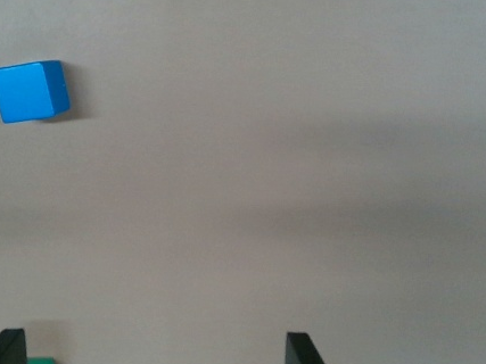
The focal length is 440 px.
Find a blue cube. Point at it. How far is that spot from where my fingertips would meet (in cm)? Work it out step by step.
Where the fingertips would meet: at (160, 342), depth: about 16.4 cm
Blue cube: at (31, 90), depth: about 38.6 cm
Forward = object depth - fingertip depth = 38.6 - 16.4 = 22.2 cm
Right of the fingertips: about -12.8 cm
Down from the fingertips: about -14.1 cm
Total distance = sqrt(forward^2 + right^2 + down^2) = sqrt(22.2^2 + (-12.8)^2 + (-14.1)^2) = 29.2 cm
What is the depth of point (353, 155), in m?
0.44
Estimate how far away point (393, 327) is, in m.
0.50
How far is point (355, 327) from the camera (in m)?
0.50
